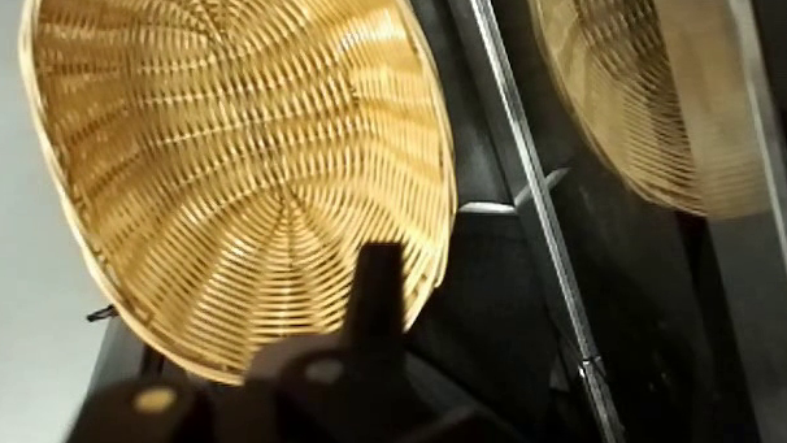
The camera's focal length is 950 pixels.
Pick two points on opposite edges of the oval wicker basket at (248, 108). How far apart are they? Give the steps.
Real size ≈ 16.3 cm
Edges: (53, 177), (429, 49)
Size in the image = √((429 - 53)² + (177 - 49)²) = 397 px
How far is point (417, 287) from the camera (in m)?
0.442
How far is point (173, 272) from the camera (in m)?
0.436
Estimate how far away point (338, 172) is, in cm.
46.2
